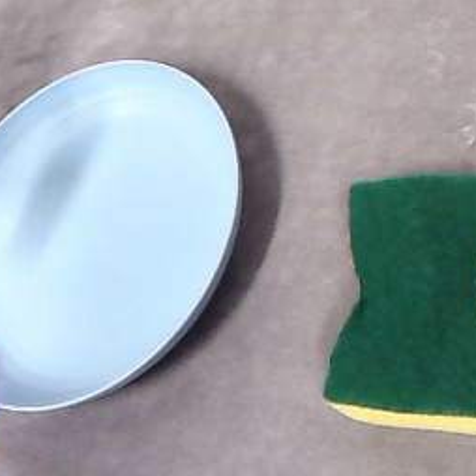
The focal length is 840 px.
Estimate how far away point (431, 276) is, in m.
0.342
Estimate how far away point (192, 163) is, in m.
0.457
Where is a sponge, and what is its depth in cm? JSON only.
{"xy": [416, 347], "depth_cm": 33.2}
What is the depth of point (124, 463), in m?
0.406
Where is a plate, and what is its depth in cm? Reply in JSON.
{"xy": [79, 253], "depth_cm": 46.7}
